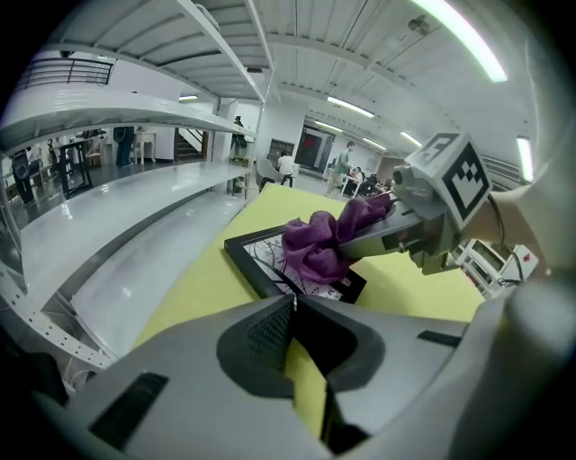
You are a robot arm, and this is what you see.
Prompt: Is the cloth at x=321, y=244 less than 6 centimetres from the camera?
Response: No.

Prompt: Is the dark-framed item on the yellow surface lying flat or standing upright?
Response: It is lying flat on the yellow surface.

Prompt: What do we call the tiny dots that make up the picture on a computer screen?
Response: Pixels

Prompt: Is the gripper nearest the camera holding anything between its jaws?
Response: No, the nearest gripper's jaws don't appear to be holding anything.

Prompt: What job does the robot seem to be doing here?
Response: Wiping a framed picture

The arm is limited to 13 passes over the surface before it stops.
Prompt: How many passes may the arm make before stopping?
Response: 13 passes

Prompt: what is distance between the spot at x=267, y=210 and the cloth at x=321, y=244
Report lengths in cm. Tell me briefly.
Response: Approximately 18.5 centimetres.

